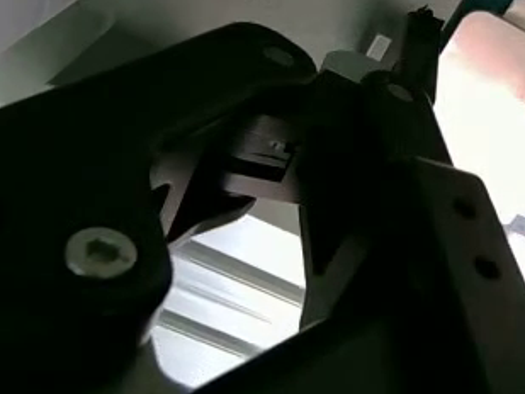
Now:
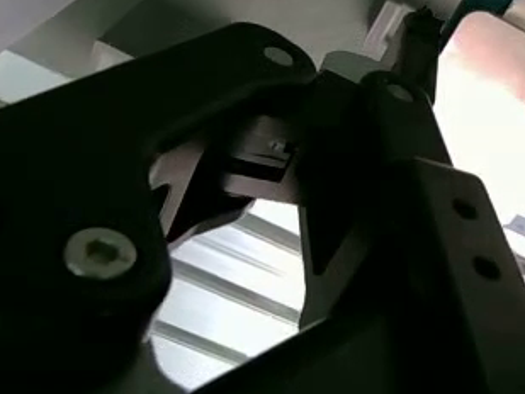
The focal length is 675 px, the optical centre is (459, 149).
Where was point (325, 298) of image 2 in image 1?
on the gripper
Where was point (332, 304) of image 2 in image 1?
on the gripper
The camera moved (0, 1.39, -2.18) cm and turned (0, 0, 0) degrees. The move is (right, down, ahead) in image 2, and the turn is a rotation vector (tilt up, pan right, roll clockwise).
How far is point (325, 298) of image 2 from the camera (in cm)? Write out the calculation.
In image 1: it moves with the camera, so can't triangulate
Depth by eye ≈ 9.8 cm
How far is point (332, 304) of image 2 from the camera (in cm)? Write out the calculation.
In image 1: it moves with the camera, so can't triangulate
Depth by eye ≈ 9.5 cm
